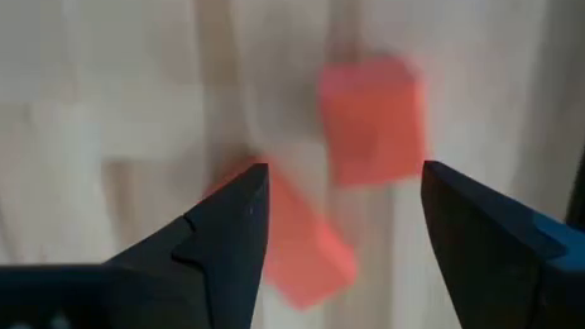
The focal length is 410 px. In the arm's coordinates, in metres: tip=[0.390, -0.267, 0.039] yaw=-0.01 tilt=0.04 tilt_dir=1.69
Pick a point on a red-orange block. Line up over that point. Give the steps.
Red-orange block: at (369, 90)
Going straight down, the gripper lands at: (345, 150)
Gap right in the image ≈ 0.007 m
Gap up in the image ≈ 0.019 m
Image right, in the arm's axes = (cos(yaw), sin(yaw)) = (cos(-0.01), sin(-0.01)) = (1.000, -0.010)
Image up, in the arm's axes = (-sin(yaw), cos(yaw)) = (0.010, 1.000)
Move = gap right × image right + gap up × image up = 0.007 × (1.000, -0.010) + 0.019 × (0.010, 1.000) = (0.007, 0.019) m
Goal = tip + move = (0.390, -0.267) + (0.007, 0.019) = (0.397, -0.248) m
Distance to move = √(0.007² + 0.019²) = 0.02025 m
Lined up before moving (within 0.02 m)? 0.02025 ≥ 0.02, so no
